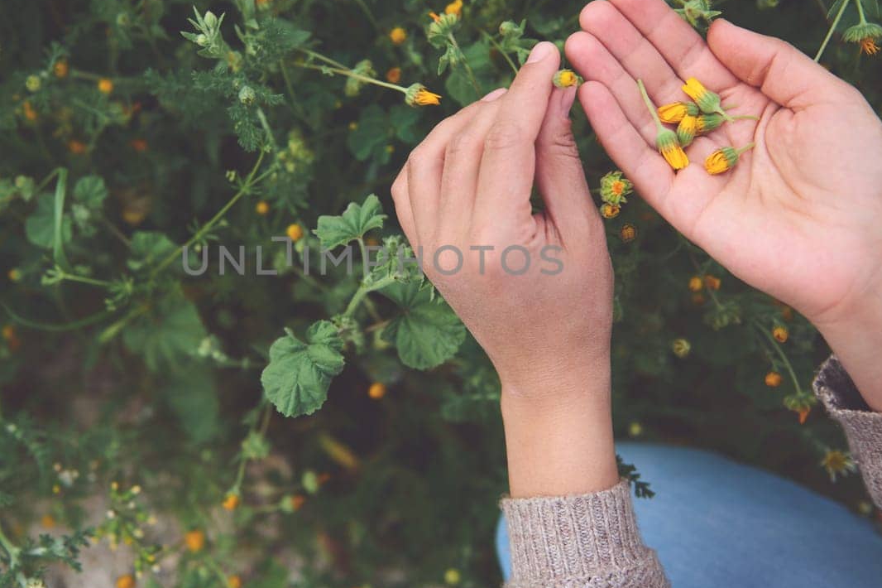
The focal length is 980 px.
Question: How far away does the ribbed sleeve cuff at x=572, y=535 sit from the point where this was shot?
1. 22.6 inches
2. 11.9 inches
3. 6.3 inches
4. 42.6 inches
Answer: 1

